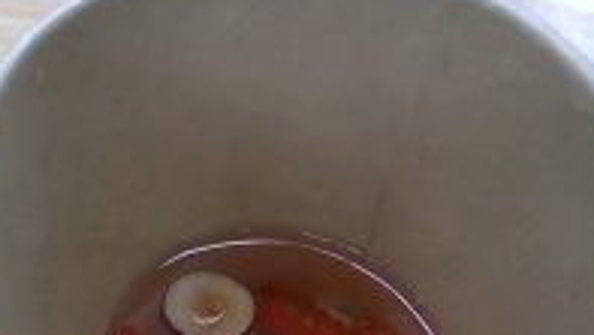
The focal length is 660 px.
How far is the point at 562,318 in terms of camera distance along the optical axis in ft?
0.297

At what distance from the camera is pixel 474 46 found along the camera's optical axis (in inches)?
3.97

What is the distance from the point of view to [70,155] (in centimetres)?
9.7

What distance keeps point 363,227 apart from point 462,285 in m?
0.032

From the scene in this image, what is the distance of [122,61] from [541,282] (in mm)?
70

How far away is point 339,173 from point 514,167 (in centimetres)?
4.8

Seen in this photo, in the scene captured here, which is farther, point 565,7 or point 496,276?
point 565,7

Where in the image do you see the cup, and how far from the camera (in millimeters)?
(312, 125), 134 millimeters

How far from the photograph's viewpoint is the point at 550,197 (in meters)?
0.095

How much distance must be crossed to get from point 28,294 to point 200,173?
0.193 feet

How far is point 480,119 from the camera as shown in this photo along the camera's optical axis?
0.106 m

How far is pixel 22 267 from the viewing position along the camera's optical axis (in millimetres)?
84

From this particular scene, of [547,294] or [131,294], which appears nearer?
[547,294]

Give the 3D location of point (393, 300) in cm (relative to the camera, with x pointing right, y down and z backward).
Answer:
(2.1, 2.9, -14.8)

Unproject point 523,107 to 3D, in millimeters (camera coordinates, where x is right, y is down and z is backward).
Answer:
(31, -8, -97)

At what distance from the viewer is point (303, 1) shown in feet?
0.366

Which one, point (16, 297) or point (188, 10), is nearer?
point (16, 297)

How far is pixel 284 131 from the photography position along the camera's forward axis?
136 mm
